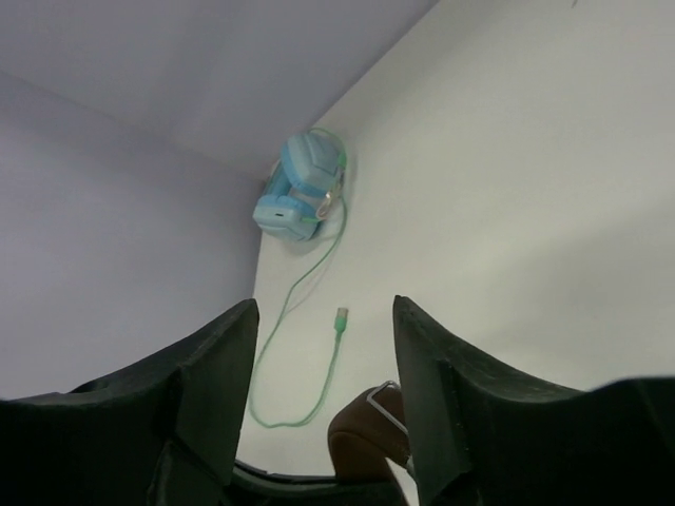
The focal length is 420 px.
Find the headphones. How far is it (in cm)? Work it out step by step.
Position in the image: (317, 157)
Endpoints: (280, 238), (328, 132)
Size in the image = sqrt((328 - 280)^2 + (238 - 132)^2) = 116 px
Actual size ≈ 18.0 cm
Depth = focal length * actual size / size in the image = 420 * 18.0 / 116 = 65.2 cm
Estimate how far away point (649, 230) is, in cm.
27.8
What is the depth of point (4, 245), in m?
0.653
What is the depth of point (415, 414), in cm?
11.5
